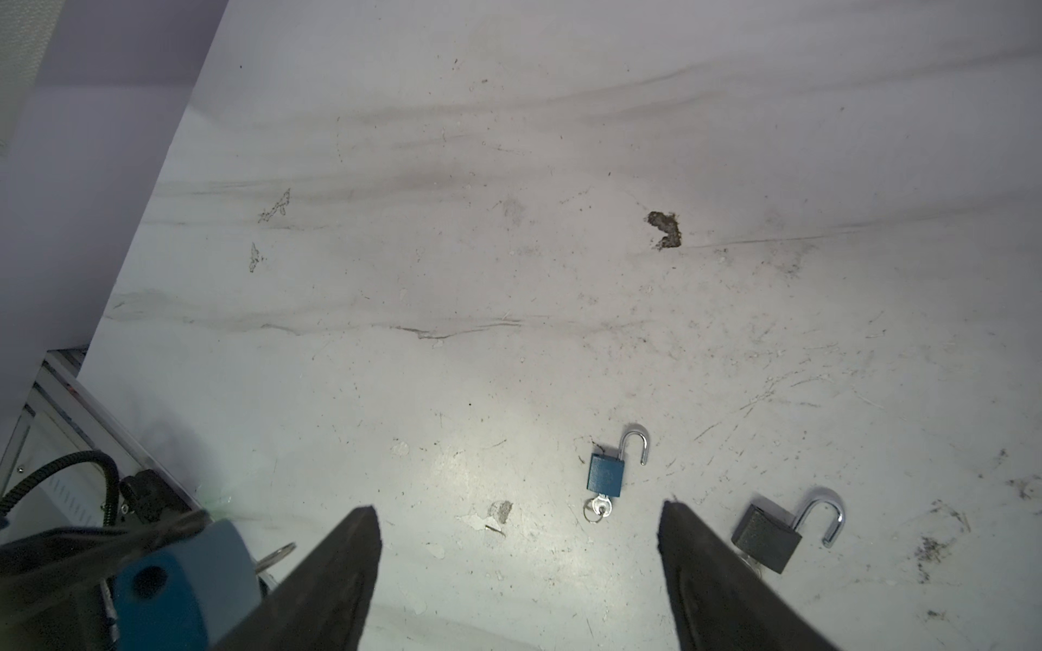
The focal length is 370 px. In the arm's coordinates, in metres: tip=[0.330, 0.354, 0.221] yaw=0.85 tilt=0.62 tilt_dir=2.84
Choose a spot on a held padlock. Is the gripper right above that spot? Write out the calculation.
Held padlock: at (170, 586)
Spot straight below the gripper: (582, 408)
Offset right in the picture ≈ -0.073 m
Offset up in the picture ≈ -0.009 m
Picture right, in the arm's axes = (cos(yaw), sin(yaw)) = (cos(0.85), sin(0.85)) = (0.660, 0.751)
Picture up, in the arm's axes = (-sin(yaw), cos(yaw)) = (-0.751, 0.660)
Move = offset right × picture right + offset up × picture up = -0.073 × (0.660, 0.751) + (-0.009) × (-0.751, 0.660) = (-0.041, -0.061) m
Goal = tip + move = (0.330, 0.354) + (-0.041, -0.061) = (0.289, 0.293) m
Length of the move = √((-0.041)² + (-0.061)²) = 0.073 m
Lined up (within 0.02 m)? 0.073 ≥ 0.02, so no
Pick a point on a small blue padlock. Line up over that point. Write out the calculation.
Small blue padlock: at (606, 473)
Spot straight below the gripper: (582, 408)
Offset right in the picture ≈ 0.017 m
Offset up in the picture ≈ -0.042 m
Picture right, in the arm's axes = (cos(yaw), sin(yaw)) = (cos(0.85), sin(0.85)) = (0.660, 0.751)
Picture up, in the arm's axes = (-sin(yaw), cos(yaw)) = (-0.751, 0.660)
Move = offset right × picture right + offset up × picture up = 0.017 × (0.660, 0.751) + (-0.042) × (-0.751, 0.660) = (0.043, -0.015) m
Goal = tip + move = (0.330, 0.354) + (0.043, -0.015) = (0.373, 0.339) m
Length of the move = √(0.043² + (-0.015)²) = 0.046 m
Lined up to begin with (within 0.02 m)? 0.046 ≥ 0.02, so no
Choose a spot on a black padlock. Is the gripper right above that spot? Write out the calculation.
Black padlock: at (766, 538)
Spot straight below the gripper: (582, 408)
Offset right in the picture ≈ 0.120 m
Offset up in the picture ≈ -0.074 m
Picture right, in the arm's axes = (cos(yaw), sin(yaw)) = (cos(0.85), sin(0.85)) = (0.660, 0.751)
Picture up, in the arm's axes = (-sin(yaw), cos(yaw)) = (-0.751, 0.660)
Move = offset right × picture right + offset up × picture up = 0.120 × (0.660, 0.751) + (-0.074) × (-0.751, 0.660) = (0.135, 0.041) m
Goal = tip + move = (0.330, 0.354) + (0.135, 0.041) = (0.465, 0.395) m
Length of the move = √(0.135² + 0.041²) = 0.141 m
Lined up (within 0.02 m)? 0.141 ≥ 0.02, so no
